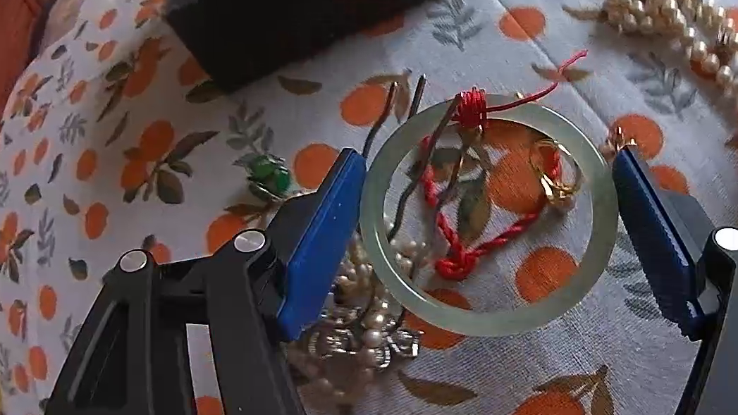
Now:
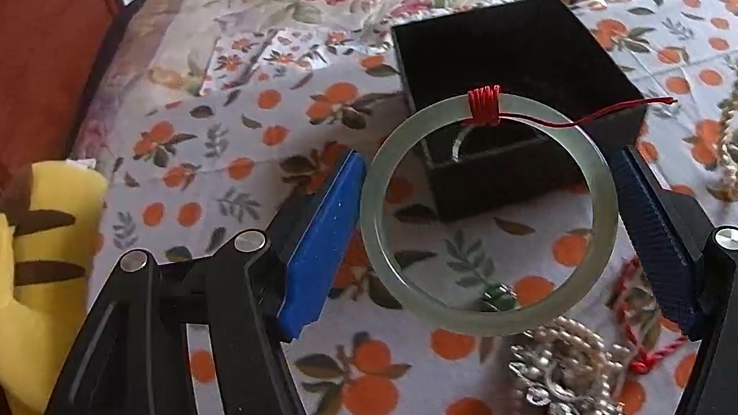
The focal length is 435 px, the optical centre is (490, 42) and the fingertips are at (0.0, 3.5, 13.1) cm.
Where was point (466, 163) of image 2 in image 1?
out of view
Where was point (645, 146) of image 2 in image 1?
out of view
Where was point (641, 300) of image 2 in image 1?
[456, 164]
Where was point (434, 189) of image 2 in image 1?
[184, 44]
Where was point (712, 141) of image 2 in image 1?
out of view
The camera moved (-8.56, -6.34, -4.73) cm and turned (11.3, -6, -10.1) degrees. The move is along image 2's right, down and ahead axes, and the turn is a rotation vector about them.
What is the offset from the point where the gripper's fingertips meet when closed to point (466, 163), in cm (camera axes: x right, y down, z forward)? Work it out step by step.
Same point in image 1: out of view, so can't triangulate
Depth by eye: about 20.4 cm
Right of the camera = (x - centre x) * depth / focal length = (466 - 490) * 20.4 / 435 = -1.1 cm
Down from the camera = (y - centre y) * depth / focal length = (163 - 42) * 20.4 / 435 = 5.7 cm
Offset = (right, down, depth) - fingertips = (-1.1, 5.7, 20.4) - (0.0, 3.5, 13.1) = (-1.1, 2.2, 7.3) cm
Between the fingers? no
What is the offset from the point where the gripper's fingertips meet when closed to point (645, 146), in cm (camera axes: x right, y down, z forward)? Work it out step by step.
Same point in image 1: out of view, so can't triangulate
Depth by eye: about 27.6 cm
Right of the camera: about 10.5 cm
Down from the camera: about 7.0 cm
Offset = (right, down, depth) - fingertips = (10.5, 7.0, 27.6) - (0.0, 3.5, 13.1) = (10.5, 3.5, 14.5) cm
Between the fingers? no
